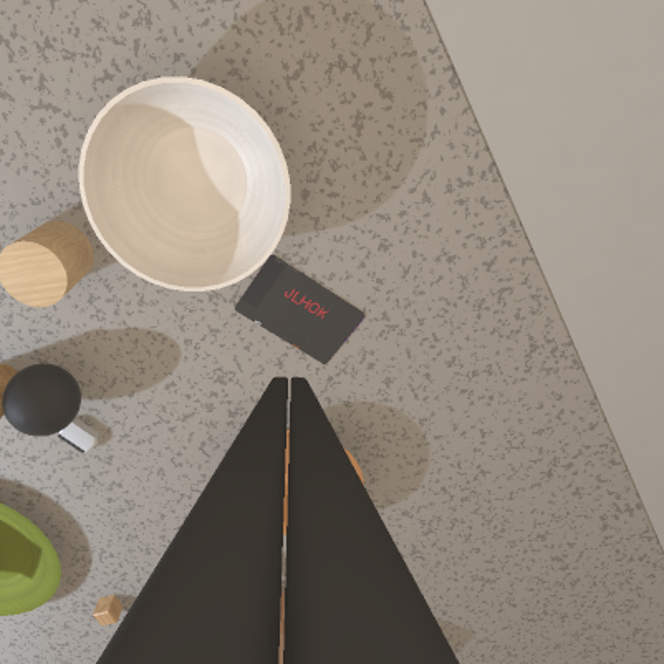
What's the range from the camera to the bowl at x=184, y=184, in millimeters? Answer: 355
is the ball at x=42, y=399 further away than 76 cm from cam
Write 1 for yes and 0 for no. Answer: 0
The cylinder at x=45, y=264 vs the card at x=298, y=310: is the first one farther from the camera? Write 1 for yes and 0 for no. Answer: 0
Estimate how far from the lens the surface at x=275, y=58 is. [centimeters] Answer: 32.7
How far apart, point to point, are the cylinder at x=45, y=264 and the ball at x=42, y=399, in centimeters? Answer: 10.8
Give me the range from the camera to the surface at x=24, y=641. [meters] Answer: 0.585
